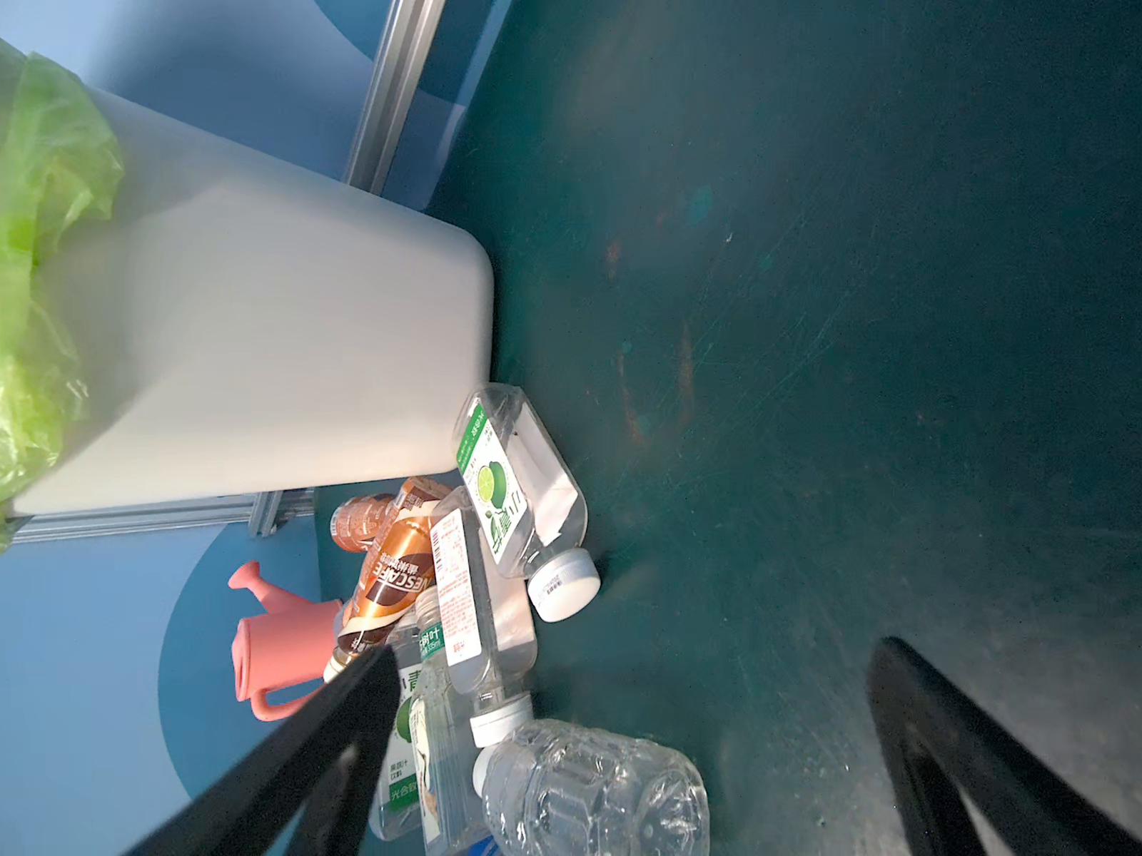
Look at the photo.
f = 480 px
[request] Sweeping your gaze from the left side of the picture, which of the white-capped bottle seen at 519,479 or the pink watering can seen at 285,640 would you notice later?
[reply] the white-capped bottle
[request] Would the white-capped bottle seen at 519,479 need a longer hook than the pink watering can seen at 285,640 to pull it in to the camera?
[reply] no
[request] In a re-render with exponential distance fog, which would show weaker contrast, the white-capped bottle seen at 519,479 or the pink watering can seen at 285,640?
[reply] the pink watering can
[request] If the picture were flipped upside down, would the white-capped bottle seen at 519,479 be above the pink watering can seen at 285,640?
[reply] no
